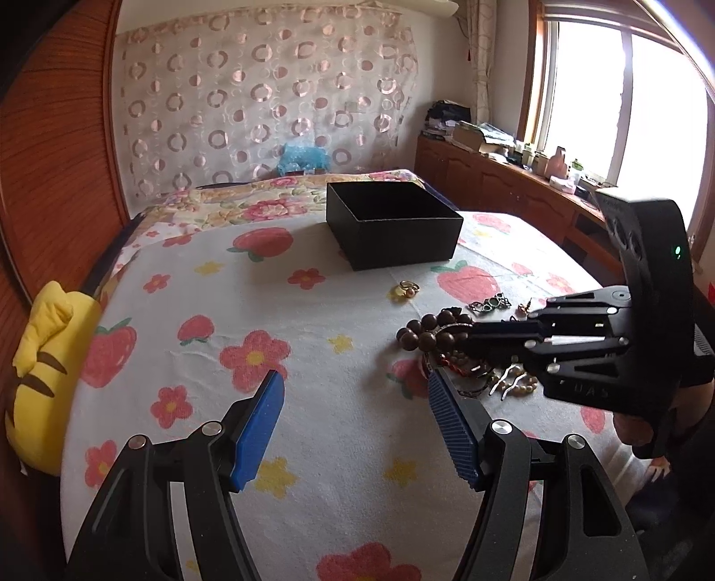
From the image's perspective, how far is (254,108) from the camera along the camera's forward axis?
1.491m

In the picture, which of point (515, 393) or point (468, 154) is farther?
point (468, 154)

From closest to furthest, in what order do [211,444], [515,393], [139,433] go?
1. [211,444]
2. [139,433]
3. [515,393]

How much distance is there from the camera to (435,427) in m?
0.162

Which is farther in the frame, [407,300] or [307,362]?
[407,300]

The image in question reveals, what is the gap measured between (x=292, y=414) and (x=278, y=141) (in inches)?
82.77

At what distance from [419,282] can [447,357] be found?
0.348 feet

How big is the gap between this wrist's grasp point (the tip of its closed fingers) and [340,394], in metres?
0.055

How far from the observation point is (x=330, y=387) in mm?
182

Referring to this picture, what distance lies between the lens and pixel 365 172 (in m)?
2.060

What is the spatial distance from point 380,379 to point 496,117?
2.333 metres

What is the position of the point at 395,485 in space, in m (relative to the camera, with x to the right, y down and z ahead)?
(0.022, 0.104, 0.132)

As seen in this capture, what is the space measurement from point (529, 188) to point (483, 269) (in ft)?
4.368

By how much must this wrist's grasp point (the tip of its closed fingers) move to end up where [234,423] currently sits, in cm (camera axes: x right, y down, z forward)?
(-3.9, 0.4, -5.4)

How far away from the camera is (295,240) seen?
0.327 meters

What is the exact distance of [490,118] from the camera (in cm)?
163.8

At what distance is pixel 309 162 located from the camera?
1.841 m

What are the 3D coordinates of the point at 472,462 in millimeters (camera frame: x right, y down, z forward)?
(32, 44, 63)

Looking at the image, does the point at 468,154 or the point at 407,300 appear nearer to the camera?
the point at 407,300

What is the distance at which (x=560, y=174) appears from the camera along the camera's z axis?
115.8 cm

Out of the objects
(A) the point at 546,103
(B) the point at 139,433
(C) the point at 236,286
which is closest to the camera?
(B) the point at 139,433

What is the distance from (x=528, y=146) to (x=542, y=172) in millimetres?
272

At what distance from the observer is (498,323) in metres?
0.175

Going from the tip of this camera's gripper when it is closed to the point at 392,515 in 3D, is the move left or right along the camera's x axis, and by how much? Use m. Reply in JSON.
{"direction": "right", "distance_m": 0.020}

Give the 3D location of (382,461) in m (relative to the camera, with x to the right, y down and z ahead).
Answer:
(0.015, 0.093, 0.144)

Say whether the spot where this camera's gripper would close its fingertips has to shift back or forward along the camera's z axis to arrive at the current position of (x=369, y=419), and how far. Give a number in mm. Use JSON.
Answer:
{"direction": "forward", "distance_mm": 35}

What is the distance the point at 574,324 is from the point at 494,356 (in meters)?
0.067
